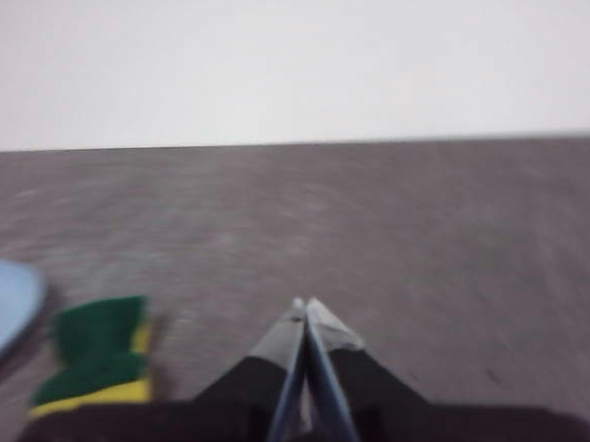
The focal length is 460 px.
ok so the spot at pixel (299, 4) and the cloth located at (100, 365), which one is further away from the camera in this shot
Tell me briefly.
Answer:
The spot at pixel (299, 4).
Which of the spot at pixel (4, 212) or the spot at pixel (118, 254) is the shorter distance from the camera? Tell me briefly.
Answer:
Closer: the spot at pixel (118, 254)
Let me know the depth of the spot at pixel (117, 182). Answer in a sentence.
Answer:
The spot at pixel (117, 182) sits about 701mm away.
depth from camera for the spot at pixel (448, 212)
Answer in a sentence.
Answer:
The camera is 527mm from the spot at pixel (448, 212).
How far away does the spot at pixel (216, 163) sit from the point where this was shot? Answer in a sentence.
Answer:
I'd estimate 742mm.
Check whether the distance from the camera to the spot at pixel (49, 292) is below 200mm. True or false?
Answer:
false
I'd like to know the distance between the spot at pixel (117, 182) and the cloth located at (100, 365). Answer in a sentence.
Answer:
They're about 443mm apart.
